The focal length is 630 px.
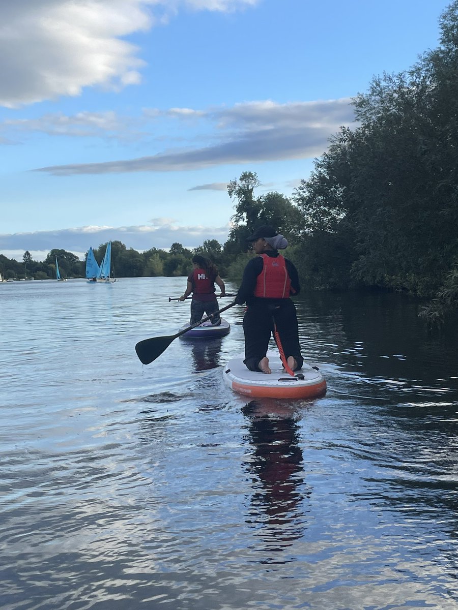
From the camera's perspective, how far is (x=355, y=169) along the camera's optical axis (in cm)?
2775

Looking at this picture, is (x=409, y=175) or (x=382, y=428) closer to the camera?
(x=382, y=428)

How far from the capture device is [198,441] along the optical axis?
625cm

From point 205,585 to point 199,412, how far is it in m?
4.22

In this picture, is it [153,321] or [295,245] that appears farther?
[295,245]

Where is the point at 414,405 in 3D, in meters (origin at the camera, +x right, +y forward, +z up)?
(2.28, 7.76, -1.23)

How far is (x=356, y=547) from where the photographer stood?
3.75 metres

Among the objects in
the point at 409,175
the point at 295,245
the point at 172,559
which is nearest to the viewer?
the point at 172,559

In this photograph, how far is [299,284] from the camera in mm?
8938

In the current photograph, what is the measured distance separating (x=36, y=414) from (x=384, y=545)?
17.4 ft

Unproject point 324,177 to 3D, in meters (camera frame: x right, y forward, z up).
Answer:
(6.50, 43.09, 8.69)

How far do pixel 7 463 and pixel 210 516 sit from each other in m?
2.43

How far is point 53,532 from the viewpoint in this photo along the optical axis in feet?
13.6

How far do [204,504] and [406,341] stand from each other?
1082 centimetres

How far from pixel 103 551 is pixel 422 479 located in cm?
249

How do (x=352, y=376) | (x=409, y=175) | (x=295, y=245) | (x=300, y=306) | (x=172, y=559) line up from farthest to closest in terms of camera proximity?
(x=295, y=245)
(x=300, y=306)
(x=409, y=175)
(x=352, y=376)
(x=172, y=559)

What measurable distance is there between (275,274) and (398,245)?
16433mm

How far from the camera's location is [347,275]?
146ft

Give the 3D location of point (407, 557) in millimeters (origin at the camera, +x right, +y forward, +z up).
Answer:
(1018, 3598, -1441)

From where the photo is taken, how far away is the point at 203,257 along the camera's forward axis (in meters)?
14.1

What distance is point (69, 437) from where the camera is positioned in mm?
6625

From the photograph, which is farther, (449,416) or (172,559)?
(449,416)

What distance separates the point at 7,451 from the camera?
6.20 meters
